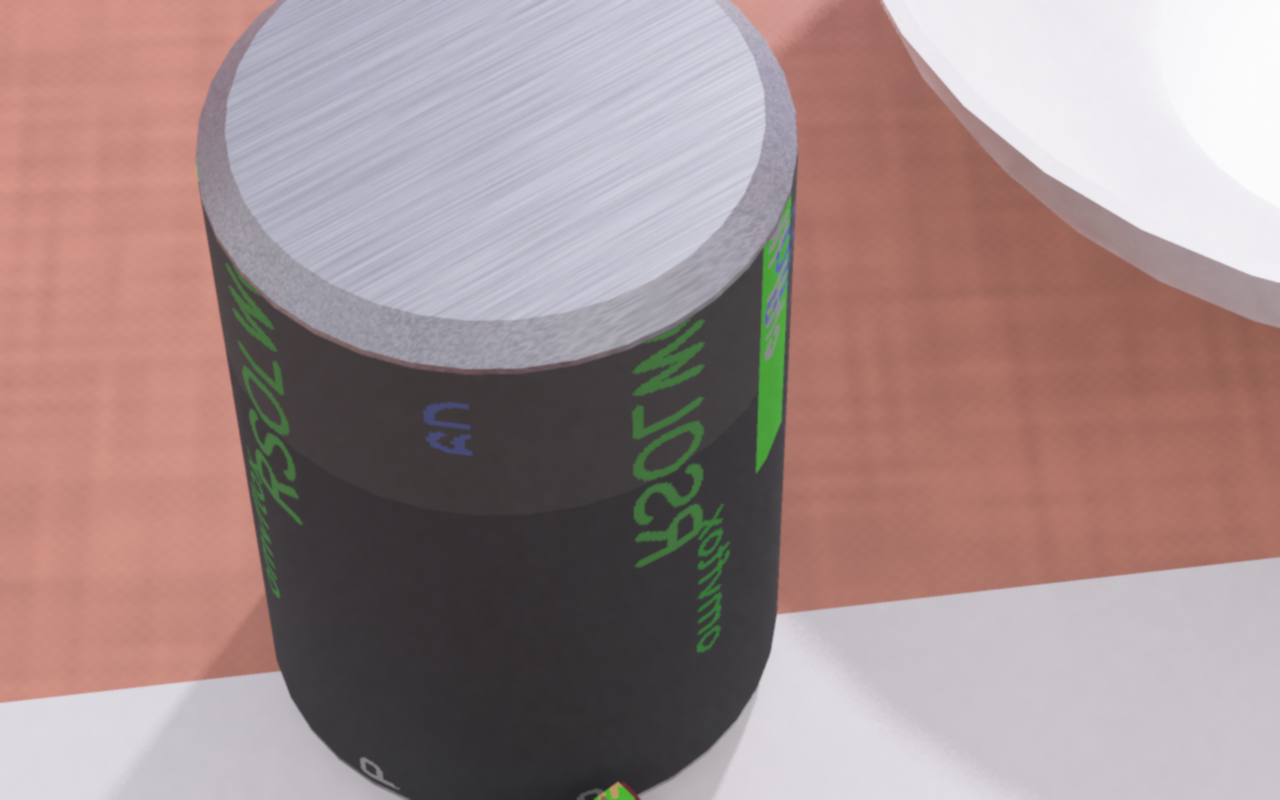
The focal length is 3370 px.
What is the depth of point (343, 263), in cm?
39.6
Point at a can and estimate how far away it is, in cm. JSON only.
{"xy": [509, 376], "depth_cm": 39.3}
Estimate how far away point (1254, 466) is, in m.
0.516
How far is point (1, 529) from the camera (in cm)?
51.0
